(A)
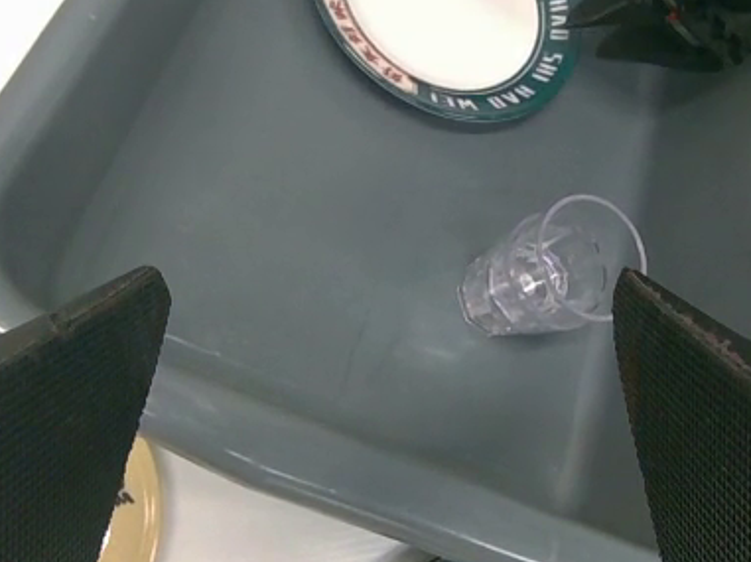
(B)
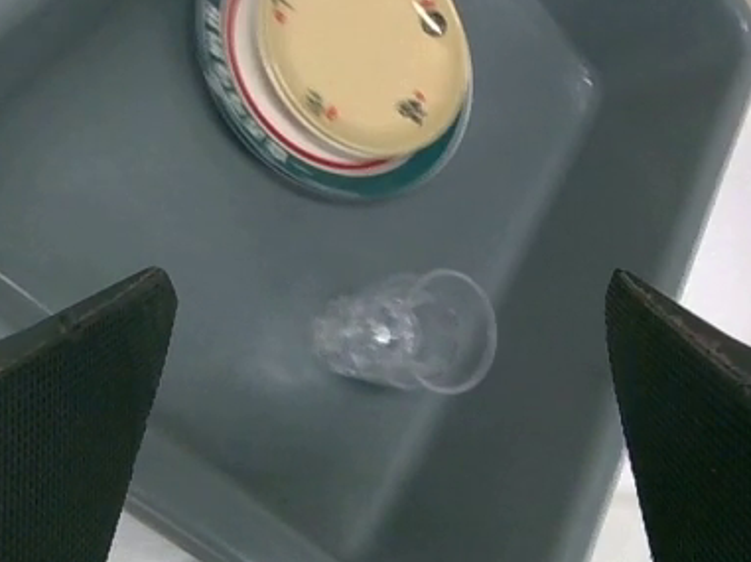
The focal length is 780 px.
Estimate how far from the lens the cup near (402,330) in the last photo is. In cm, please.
around 42.8 cm
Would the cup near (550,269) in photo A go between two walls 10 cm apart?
yep
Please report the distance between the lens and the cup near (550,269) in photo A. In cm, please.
around 40.5 cm
